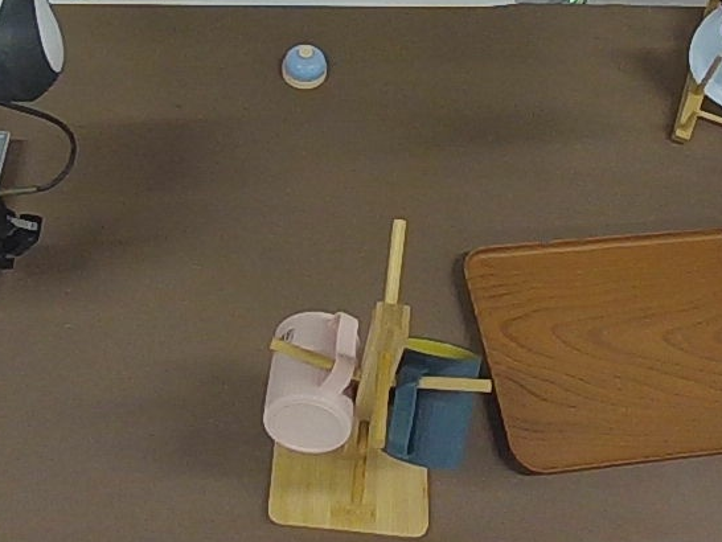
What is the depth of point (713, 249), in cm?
100.3
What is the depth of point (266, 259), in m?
0.99
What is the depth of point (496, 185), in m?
1.06
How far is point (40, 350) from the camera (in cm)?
91.9
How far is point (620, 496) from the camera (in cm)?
83.6
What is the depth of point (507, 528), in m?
0.81
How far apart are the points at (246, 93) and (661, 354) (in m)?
0.62
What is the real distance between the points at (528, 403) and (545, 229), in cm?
23.2
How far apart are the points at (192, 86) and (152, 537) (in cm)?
58.9
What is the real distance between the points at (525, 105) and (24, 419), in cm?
76.0
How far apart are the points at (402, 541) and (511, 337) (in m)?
0.25
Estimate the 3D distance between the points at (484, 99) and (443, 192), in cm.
17.4
